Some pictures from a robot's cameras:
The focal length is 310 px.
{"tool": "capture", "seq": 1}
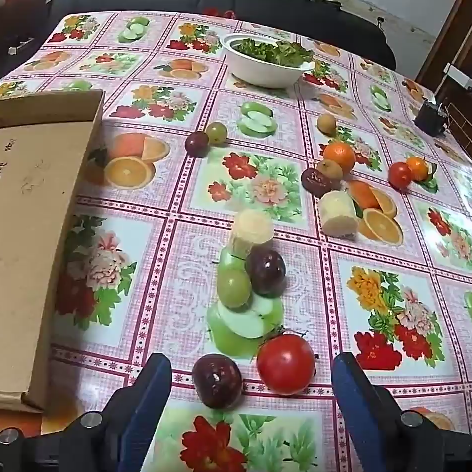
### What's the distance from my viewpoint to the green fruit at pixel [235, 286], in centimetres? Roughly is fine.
19 cm.

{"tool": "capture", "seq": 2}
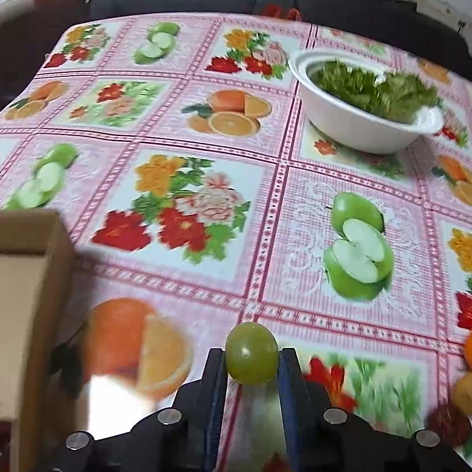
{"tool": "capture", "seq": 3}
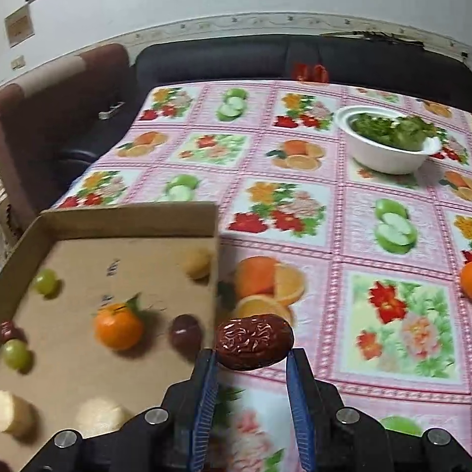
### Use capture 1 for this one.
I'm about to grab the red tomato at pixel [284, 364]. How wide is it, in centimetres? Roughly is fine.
3 cm.

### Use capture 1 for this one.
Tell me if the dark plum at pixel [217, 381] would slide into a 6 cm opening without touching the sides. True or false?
True.

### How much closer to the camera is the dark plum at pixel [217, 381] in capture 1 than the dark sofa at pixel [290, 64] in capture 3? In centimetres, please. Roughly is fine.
101 cm.

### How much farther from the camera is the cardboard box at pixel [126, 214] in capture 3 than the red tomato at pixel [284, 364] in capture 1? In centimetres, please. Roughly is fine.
12 cm.

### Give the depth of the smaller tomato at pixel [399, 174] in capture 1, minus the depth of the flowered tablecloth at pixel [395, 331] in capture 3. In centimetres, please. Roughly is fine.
11 cm.

